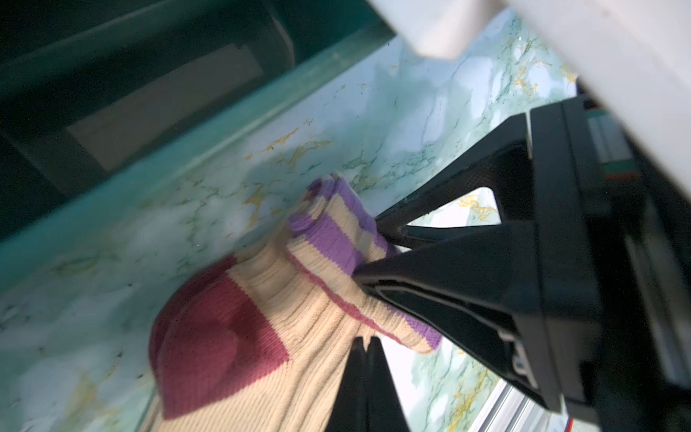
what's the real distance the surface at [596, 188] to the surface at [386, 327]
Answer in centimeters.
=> Approx. 9.5 centimeters
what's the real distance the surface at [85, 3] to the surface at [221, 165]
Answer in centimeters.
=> Approx. 6.8 centimeters
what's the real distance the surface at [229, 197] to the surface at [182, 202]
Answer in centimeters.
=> Approx. 1.8 centimeters
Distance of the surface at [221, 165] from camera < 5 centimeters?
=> No
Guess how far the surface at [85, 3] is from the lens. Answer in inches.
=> Approx. 3.9 inches
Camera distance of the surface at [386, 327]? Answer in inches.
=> Approx. 4.9 inches
